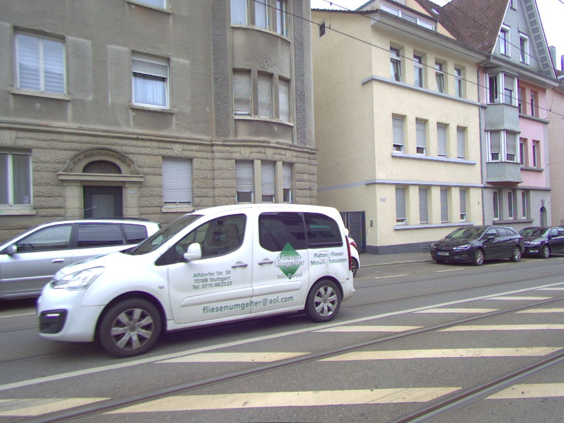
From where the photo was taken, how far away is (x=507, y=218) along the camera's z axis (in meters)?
21.9

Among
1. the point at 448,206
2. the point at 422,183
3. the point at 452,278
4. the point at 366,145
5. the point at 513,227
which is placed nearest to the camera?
the point at 452,278

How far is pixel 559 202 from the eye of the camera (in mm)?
26434

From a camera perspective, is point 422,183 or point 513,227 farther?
point 513,227

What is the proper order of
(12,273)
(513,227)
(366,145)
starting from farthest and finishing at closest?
(513,227) > (366,145) > (12,273)

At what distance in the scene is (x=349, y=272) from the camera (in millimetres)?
5777

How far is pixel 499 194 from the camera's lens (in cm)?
2148

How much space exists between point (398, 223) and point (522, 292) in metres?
9.13

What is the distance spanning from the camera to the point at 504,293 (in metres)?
7.25

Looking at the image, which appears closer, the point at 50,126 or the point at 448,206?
the point at 50,126

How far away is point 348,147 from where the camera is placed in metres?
17.2

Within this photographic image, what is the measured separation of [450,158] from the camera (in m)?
18.7

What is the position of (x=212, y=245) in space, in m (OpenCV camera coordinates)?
(-0.89, 0.43, 4.49)

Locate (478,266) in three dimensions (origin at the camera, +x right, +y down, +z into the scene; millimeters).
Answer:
(6751, 1825, 11917)

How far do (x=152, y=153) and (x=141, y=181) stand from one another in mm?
952

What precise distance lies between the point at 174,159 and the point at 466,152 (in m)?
16.3

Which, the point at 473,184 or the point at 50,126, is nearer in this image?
the point at 50,126

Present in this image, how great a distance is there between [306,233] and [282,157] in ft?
28.5

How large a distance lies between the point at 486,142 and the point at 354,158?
31.1 feet

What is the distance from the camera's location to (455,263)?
12.9 m

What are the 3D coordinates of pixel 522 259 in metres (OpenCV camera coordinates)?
(10.01, 1.92, 14.40)

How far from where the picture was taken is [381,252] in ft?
51.6

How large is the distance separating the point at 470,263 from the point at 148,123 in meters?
12.3
